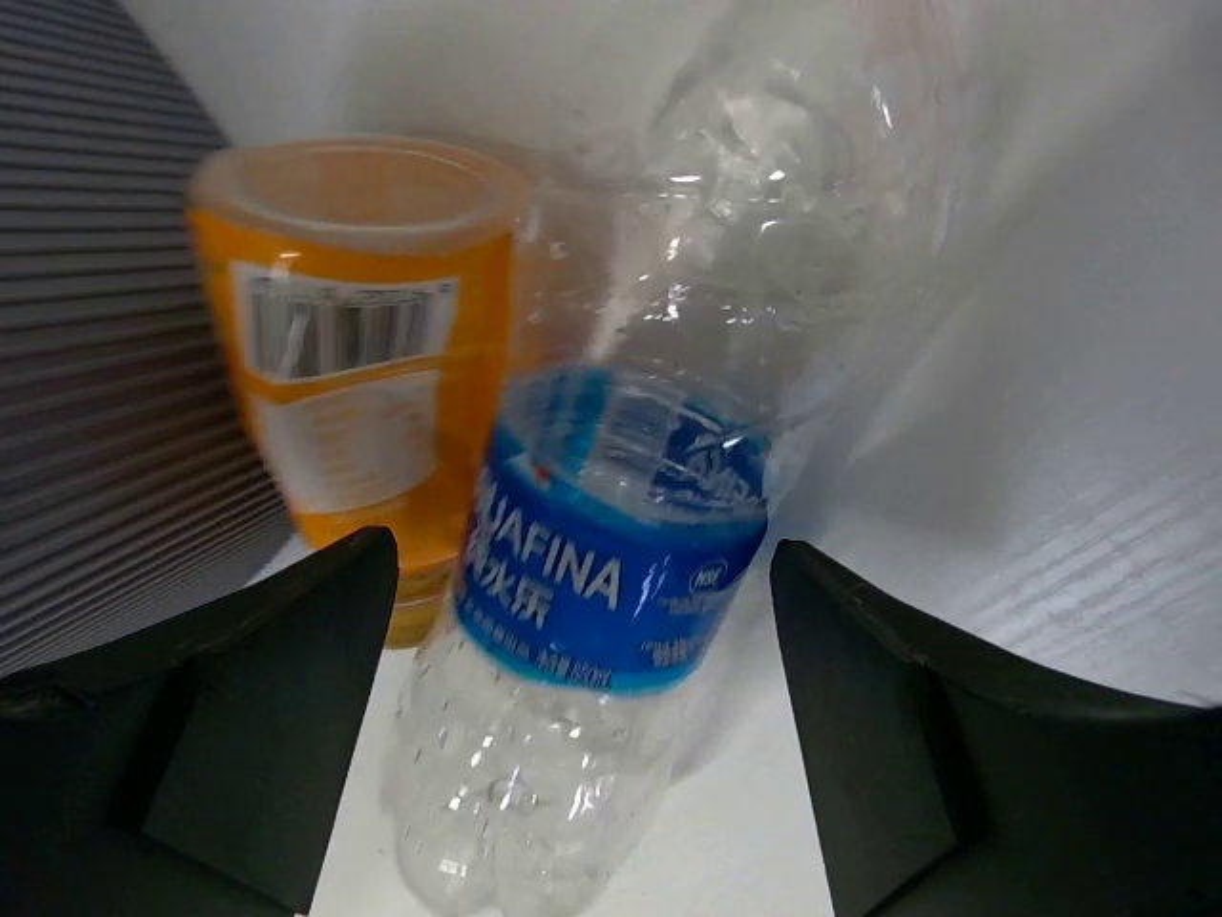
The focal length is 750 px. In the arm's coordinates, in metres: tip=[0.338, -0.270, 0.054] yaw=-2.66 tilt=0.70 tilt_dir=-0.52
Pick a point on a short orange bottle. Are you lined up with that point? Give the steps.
Short orange bottle: at (363, 344)
Where the gripper would land if lowered straight down: (580, 549)
Error right in the image ~ -0.030 m
Error up in the image ~ 0.043 m
Image right, in the arm's axes = (cos(yaw), sin(yaw)) = (cos(-2.66), sin(-2.66)) = (-0.886, -0.463)
Image up, in the arm's axes = (-sin(yaw), cos(yaw)) = (0.463, -0.886)
Move = error right * image right + error up * image up = -0.030 * (-0.886, -0.463) + 0.043 * (0.463, -0.886) = (0.046, -0.024) m
Target = tip + move = (0.338, -0.270) + (0.046, -0.024) = (0.384, -0.294) m
Distance to move = sqrt(0.046**2 + (-0.024)**2) = 0.052 m
Lined up (within 0.02 m)? 0.052 >= 0.02, so no
